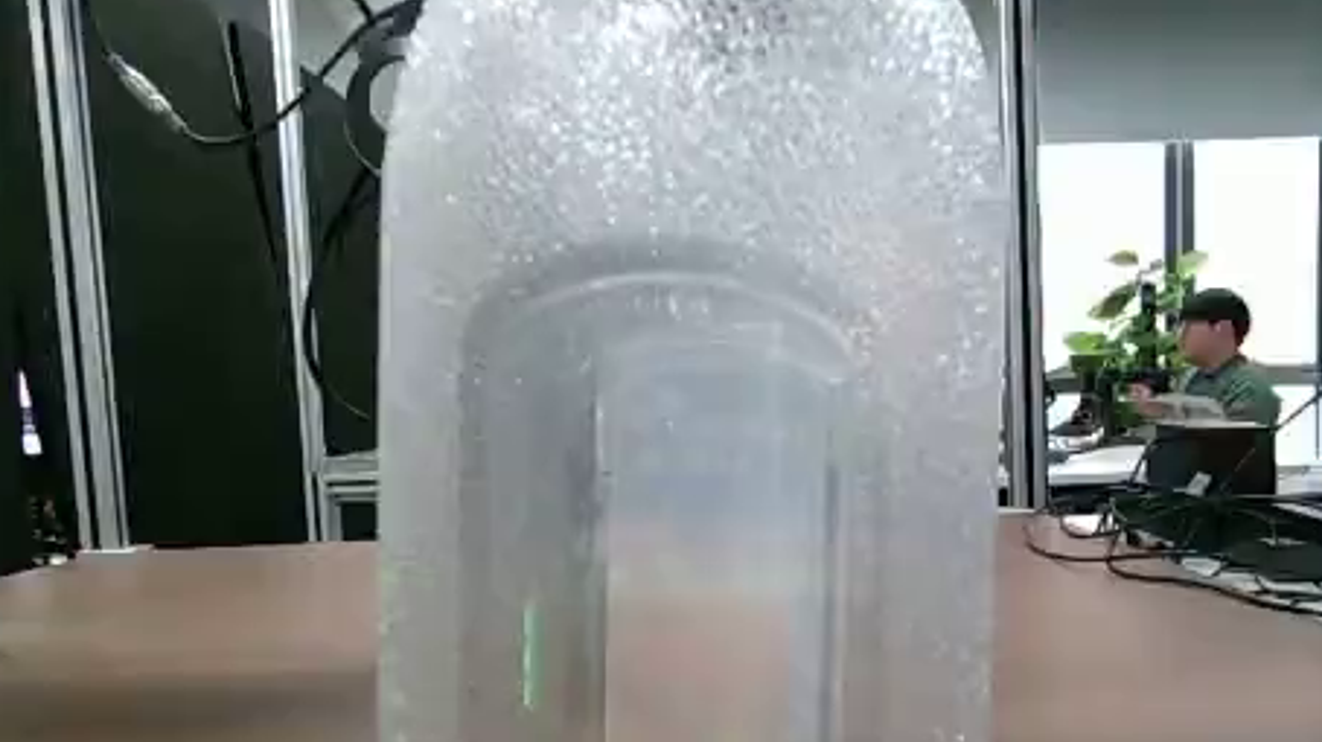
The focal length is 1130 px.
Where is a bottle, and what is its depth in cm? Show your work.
Pixel: (694, 205)
Endpoints: (385, 494), (991, 494)
Size in pixels = 991 - 385 = 606 px
True size ≈ 7.3 cm
Distance = focal length × true size / size in pixels = 1130 × 7.3 / 606 = 13.6 cm
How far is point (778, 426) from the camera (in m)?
0.136
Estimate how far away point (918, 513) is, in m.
0.138
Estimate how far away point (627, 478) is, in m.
0.136
